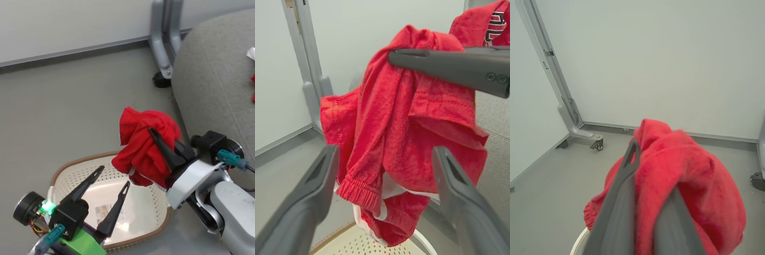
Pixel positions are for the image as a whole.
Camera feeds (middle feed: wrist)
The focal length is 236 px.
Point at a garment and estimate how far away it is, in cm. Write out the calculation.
Pixel: (407, 118)
Endpoints: (379, 50), (483, 170)
Apparent size = sqrt((483 - 379)^2 + (170 - 50)^2) = 159 px
Actual size: about 11.5 cm
Distance from the camera = focal length * actual size / apparent size = 236 * 11.5 / 159 = 17.1 cm
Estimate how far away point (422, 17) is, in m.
1.088
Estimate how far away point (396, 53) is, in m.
0.164
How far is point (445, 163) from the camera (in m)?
0.097
